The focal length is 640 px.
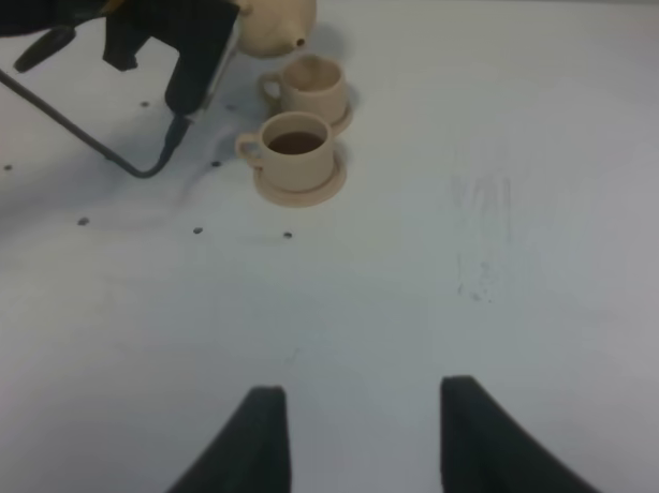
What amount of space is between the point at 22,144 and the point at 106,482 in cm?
52.6

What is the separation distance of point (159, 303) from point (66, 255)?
89 millimetres

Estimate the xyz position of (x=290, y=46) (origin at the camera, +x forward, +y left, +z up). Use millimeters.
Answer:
(458, 28, 141)

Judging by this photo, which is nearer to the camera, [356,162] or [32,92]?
[356,162]

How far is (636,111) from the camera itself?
1.817 ft

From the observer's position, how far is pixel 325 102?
0.52m

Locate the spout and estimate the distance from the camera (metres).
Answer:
[298,42], 0.465 metres

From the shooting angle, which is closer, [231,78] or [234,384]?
[234,384]

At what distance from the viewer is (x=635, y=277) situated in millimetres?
438

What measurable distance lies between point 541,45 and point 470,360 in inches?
14.39

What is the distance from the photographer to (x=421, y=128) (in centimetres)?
55.3

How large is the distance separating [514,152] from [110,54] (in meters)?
0.31

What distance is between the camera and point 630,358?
398 mm

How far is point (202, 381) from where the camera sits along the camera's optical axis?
40.1 cm

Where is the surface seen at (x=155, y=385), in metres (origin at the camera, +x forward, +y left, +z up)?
(0.401, 0.107, -0.086)

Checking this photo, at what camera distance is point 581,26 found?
0.65 m

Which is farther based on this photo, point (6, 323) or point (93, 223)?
point (93, 223)

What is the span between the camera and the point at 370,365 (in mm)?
402
